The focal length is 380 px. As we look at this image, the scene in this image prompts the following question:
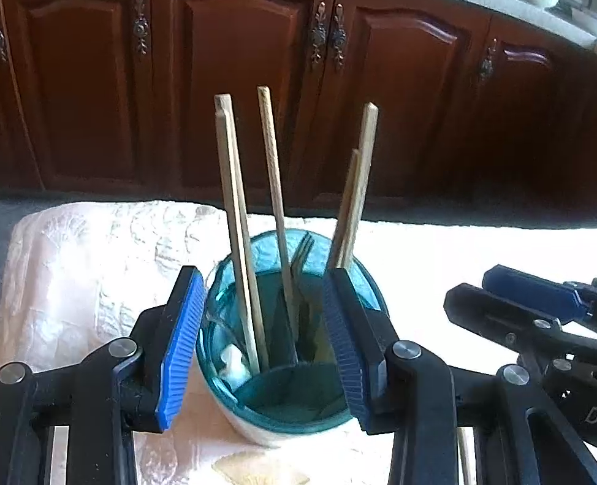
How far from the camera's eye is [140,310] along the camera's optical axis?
0.305 meters

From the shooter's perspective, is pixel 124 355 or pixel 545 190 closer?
pixel 124 355

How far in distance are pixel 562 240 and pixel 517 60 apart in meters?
0.631

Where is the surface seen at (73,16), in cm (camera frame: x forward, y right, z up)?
(61.1, -49.3, 48.7)

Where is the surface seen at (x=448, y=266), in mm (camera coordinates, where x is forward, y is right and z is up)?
(376, 158, -29)

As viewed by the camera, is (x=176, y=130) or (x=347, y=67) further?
(x=176, y=130)

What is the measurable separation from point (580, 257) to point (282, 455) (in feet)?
1.443

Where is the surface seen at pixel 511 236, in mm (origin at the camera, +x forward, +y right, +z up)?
(401, 255, -1)

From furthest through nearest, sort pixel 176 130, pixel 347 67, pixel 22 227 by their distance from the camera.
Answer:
pixel 176 130 → pixel 347 67 → pixel 22 227

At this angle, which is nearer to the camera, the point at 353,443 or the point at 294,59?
the point at 353,443

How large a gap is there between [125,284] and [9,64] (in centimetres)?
80.4

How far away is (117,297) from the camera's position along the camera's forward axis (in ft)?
0.992

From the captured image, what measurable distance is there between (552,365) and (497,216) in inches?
50.52

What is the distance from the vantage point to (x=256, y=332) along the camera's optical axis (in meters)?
0.234

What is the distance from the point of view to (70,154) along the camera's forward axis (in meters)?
0.882

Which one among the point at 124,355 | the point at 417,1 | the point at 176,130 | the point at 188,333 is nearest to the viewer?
the point at 124,355

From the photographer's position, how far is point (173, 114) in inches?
32.93

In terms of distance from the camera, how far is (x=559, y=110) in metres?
0.896

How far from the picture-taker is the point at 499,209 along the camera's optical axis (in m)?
1.186

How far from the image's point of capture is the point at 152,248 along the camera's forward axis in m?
0.328

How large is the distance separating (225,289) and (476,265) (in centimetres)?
28.6

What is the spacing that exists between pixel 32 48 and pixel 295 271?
87.3cm

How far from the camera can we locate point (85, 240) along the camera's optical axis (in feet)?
1.035
